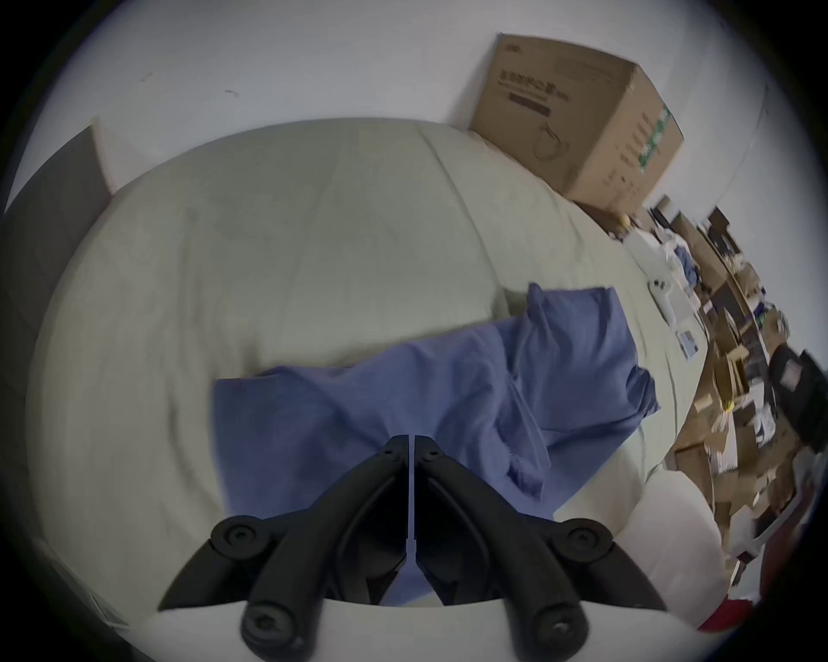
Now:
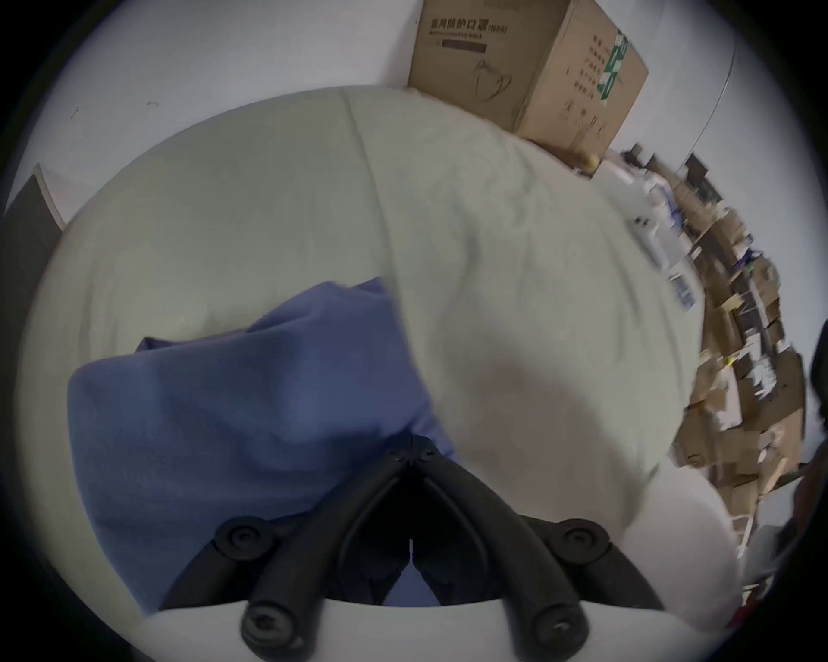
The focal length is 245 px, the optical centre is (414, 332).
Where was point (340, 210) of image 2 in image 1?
[468, 267]
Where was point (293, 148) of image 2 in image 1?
[405, 191]
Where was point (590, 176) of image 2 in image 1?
[622, 240]
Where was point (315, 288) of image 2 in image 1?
[469, 327]
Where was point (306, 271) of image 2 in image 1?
[457, 312]
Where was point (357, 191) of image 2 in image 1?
[474, 252]
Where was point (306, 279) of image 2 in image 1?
[459, 318]
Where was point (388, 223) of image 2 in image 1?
[501, 284]
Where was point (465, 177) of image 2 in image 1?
[539, 247]
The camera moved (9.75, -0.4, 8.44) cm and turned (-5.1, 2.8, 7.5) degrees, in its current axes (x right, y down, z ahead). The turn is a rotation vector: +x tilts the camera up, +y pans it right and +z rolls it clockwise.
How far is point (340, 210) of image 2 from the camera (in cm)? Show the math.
Same point in image 1: (468, 267)
Lens distortion: too large to triangulate
Depth by eye ≈ 18.0 cm
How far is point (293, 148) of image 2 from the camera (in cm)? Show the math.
Same point in image 1: (405, 191)
Lens distortion: too large to triangulate
Depth by eye ≈ 23.3 cm
